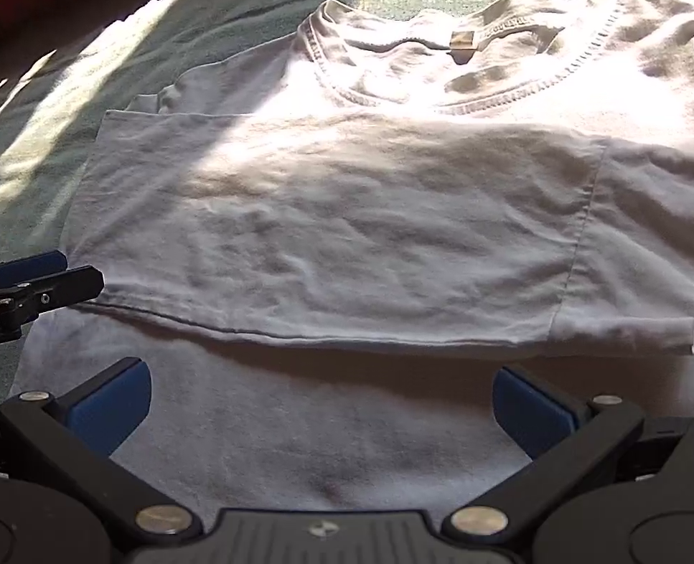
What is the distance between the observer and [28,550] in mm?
47

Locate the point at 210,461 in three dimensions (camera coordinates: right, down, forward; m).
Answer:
(-0.060, 0.081, 0.225)

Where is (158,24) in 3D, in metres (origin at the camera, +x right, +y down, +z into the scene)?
(-0.186, -0.253, 0.461)

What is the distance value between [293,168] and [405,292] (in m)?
0.10

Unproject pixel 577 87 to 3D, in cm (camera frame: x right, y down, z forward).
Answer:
(10.8, -8.8, 21.9)

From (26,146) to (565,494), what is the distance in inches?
22.92

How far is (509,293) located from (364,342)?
0.195 feet

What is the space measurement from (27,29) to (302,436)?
84.9 cm

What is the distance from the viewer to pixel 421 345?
200 mm

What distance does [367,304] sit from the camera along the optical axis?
0.22 m

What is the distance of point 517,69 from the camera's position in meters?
0.23

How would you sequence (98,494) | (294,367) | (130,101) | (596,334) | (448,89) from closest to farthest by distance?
(98,494) → (596,334) → (294,367) → (448,89) → (130,101)

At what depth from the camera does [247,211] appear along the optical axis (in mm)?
275

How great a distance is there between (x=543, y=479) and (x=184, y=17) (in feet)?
1.61

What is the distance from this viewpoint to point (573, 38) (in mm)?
227

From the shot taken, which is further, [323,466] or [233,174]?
[233,174]

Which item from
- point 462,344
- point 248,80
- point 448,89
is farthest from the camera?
point 248,80

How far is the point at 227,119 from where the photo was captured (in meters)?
0.32

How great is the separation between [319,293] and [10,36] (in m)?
0.85

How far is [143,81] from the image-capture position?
1.349ft

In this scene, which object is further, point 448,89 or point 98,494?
point 448,89

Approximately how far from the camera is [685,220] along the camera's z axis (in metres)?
0.17

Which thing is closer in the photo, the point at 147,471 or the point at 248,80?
the point at 147,471
